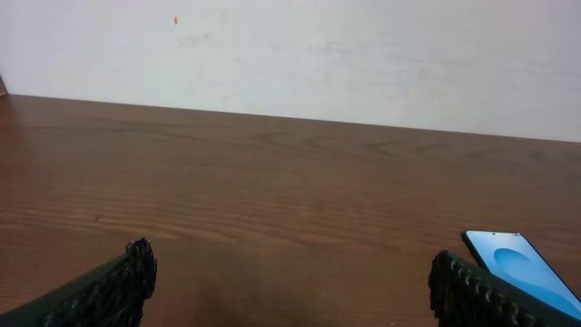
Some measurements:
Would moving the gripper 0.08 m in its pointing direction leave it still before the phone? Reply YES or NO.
YES.
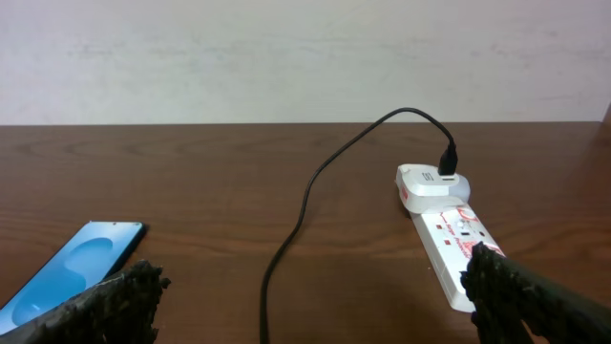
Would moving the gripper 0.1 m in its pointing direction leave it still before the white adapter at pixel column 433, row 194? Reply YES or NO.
YES.
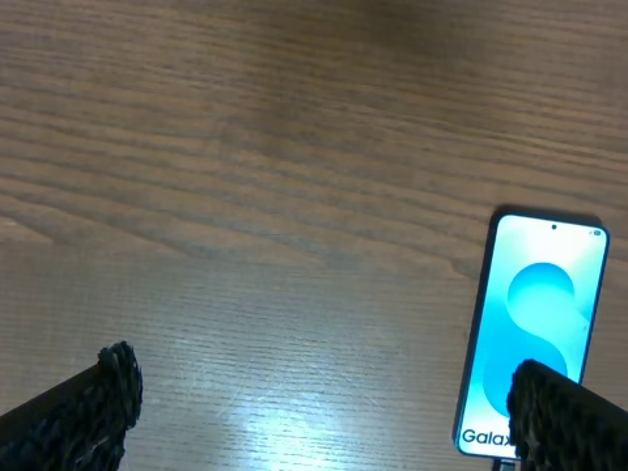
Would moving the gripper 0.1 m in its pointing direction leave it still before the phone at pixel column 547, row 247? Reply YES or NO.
YES.
